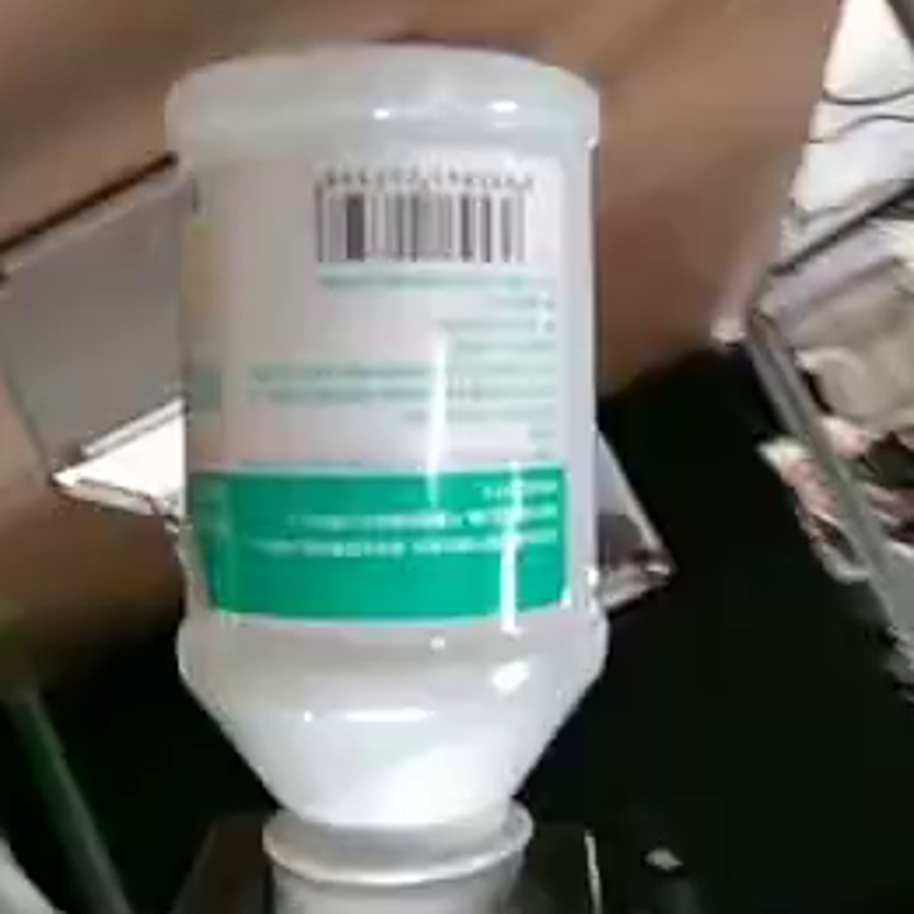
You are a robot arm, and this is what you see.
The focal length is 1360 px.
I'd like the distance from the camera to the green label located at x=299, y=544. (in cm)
It's about 12.5 cm away.
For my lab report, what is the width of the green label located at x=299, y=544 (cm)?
My estimate is 1.3 cm.
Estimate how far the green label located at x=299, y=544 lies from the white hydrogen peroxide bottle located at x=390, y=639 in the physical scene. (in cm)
Somewhere around 1.2 cm.
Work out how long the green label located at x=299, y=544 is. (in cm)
Estimated 3.6 cm.
